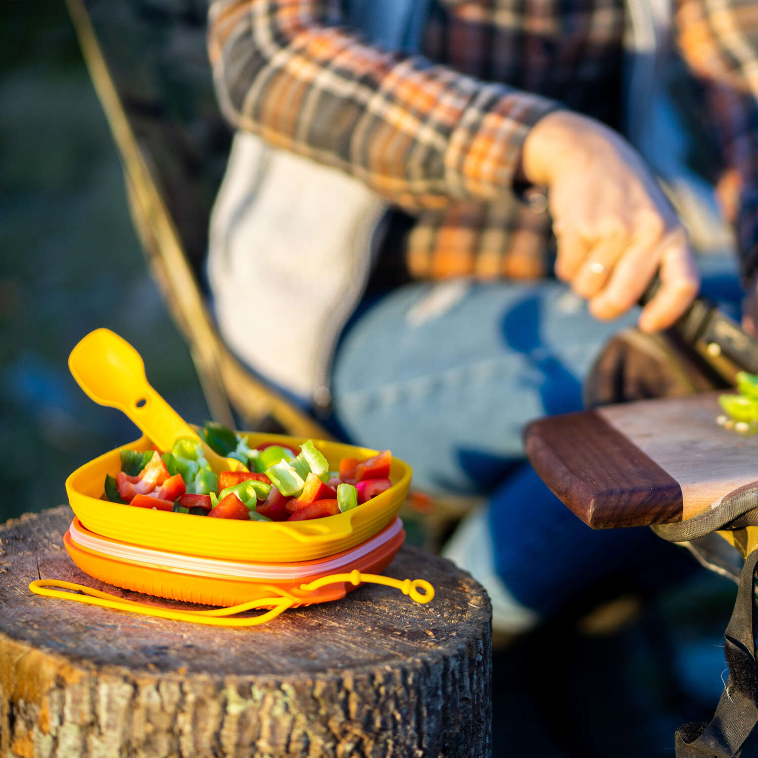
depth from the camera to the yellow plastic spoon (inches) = 25
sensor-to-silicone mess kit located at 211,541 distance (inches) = 22
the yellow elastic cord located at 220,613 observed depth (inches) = 23
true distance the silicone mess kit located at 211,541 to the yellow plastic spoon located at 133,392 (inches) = 5
